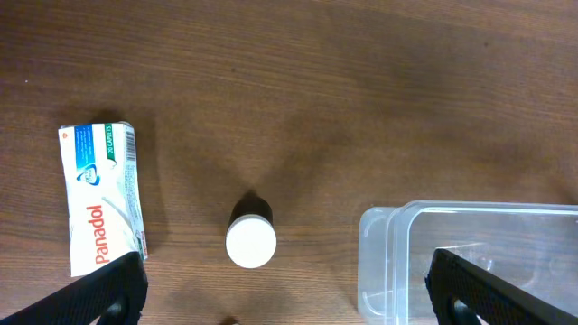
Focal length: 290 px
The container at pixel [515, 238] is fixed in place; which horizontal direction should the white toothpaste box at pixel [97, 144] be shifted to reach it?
right
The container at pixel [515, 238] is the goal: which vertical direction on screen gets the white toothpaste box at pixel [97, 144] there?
down
